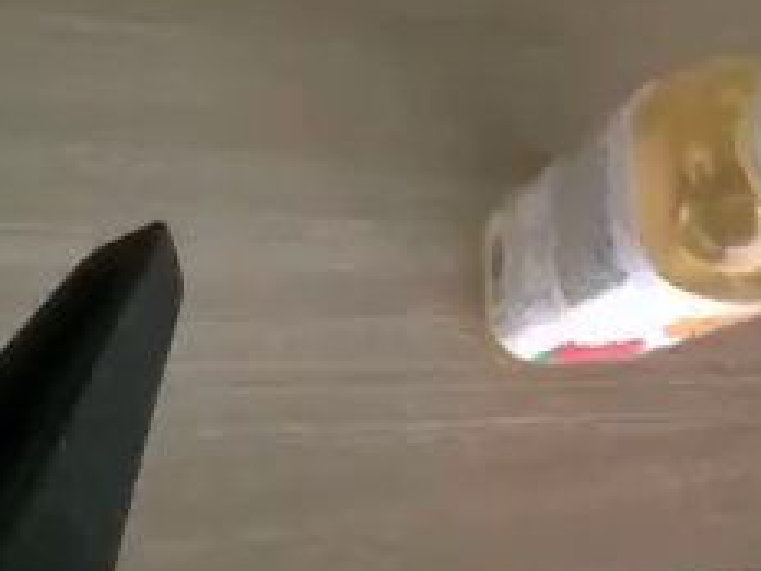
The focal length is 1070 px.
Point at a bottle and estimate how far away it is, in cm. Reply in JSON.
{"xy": [667, 231], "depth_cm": 26.4}
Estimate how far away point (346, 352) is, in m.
0.37
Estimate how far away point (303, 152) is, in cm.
38.6
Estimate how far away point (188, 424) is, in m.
0.34
